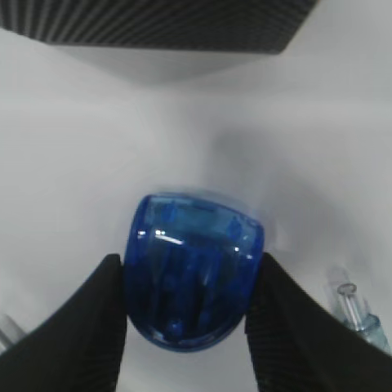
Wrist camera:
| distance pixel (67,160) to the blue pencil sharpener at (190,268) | 0.052 m |
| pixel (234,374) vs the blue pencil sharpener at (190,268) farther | Pixel (234,374) |
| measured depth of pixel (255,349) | 0.106 m |
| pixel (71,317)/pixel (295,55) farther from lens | Pixel (295,55) |
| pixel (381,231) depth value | 0.118 m |
